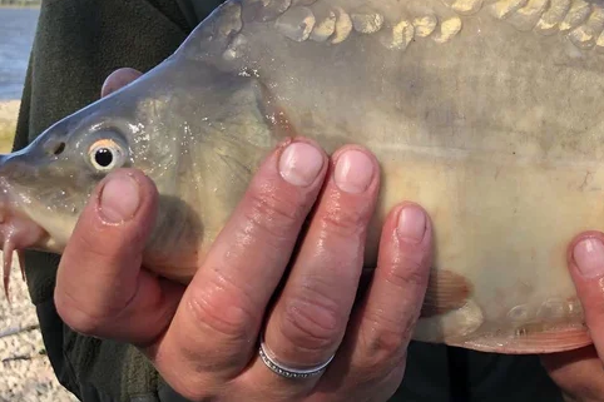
Q1. Compute the depth of the silver ring at (290, 370) in camera coordinates.
A1. About 408 mm

Q2. Distance between the silver ring at (290, 370) and pixel (515, 269) please
A2. About 77 mm

Q3. Estimate the camera's range to pixel (374, 143).
A3. About 392 mm

Q4. the camera and pixel (515, 269) less than 600 mm apart? (Y/N)
A4. Y

Q5. What is the true 3D distance from pixel (374, 143) to pixel (183, 183)?
A5. About 60 mm

Q6. what depth is pixel (599, 98) at
A6. About 397 mm

Q7. Where along the depth axis is pixel (183, 183), counting from the camera?
A7. About 400 mm

